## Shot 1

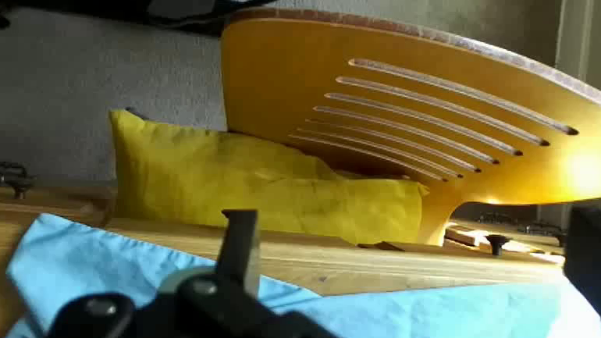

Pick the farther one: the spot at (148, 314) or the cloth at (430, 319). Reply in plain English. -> That's the cloth at (430, 319).
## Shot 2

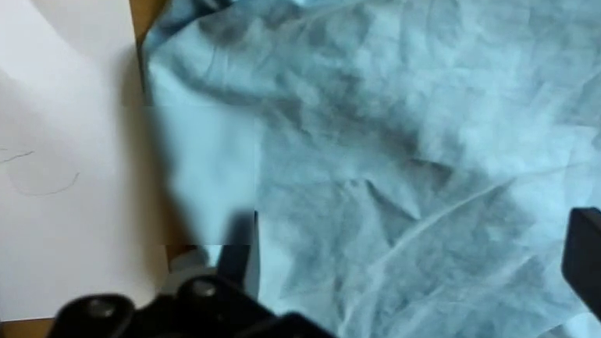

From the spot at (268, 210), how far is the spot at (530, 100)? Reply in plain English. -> That's roughly 17.6 cm.
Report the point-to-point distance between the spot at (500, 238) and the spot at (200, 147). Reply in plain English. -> About 21.5 cm, straight-line.
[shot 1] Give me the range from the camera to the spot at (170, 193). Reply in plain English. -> Estimated at 67.4 cm.
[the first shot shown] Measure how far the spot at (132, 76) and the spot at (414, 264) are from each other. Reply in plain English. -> approx 95.5 cm
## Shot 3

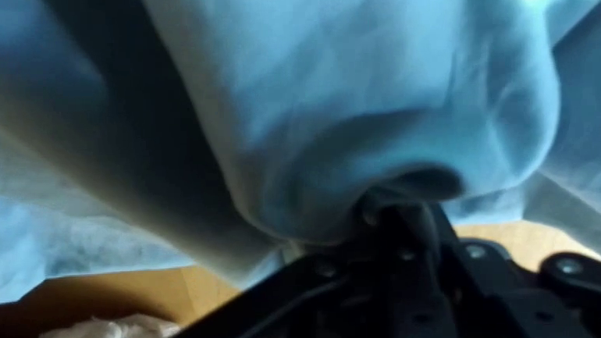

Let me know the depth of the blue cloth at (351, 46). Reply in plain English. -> Looks like 11.4 cm.
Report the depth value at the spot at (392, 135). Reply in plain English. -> Roughly 12.3 cm from the viewpoint.
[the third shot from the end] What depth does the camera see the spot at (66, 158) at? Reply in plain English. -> That's 122.5 cm.
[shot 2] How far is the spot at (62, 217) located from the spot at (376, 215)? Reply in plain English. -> Close to 19.7 cm.
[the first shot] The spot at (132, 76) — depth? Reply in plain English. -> Maybe 125.3 cm.
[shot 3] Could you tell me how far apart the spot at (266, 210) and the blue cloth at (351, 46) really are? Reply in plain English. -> Looks like 4.5 cm.
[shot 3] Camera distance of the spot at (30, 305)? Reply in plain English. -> Looks like 21.6 cm.
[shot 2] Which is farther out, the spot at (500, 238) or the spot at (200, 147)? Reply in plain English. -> The more distant is the spot at (500, 238).
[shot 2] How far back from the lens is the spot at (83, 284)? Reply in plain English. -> About 37.8 cm.
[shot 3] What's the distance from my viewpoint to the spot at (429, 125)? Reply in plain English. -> 12.3 cm or so.
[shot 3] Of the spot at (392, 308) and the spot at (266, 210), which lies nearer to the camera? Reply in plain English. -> The spot at (392, 308) is closer to the camera.
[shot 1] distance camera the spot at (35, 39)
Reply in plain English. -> Depth: 120.3 cm.
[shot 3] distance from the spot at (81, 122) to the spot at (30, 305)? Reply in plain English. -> ~11.4 cm
